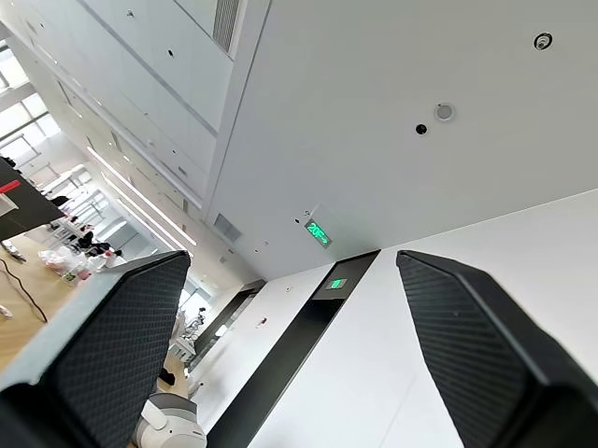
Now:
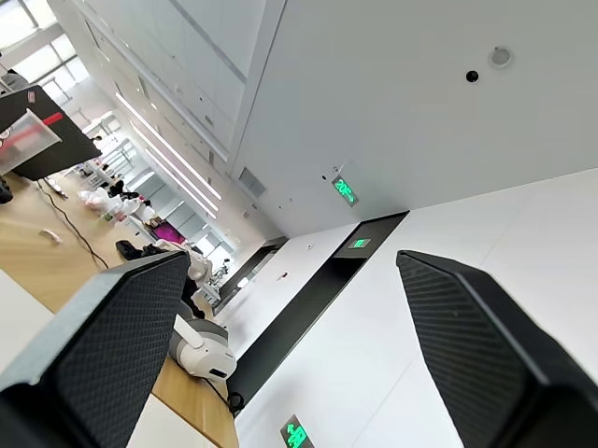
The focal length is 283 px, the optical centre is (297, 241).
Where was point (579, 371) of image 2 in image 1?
on the gripper
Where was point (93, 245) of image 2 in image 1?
[49, 312]
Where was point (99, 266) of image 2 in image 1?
hidden
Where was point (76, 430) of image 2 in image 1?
on the gripper
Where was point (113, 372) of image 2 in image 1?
on the gripper
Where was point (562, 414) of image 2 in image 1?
on the gripper
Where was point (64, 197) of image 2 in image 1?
[21, 260]
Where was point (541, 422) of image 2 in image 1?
on the gripper
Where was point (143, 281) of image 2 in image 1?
on the gripper
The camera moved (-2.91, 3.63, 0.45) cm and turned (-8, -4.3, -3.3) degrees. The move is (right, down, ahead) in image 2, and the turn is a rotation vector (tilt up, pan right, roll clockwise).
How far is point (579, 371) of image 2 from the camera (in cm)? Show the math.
In image 1: it moves with the camera, so can't triangulate
Depth: about 4.7 cm
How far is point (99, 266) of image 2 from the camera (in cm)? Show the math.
In image 1: hidden, so can't triangulate
Depth: about 74.7 cm
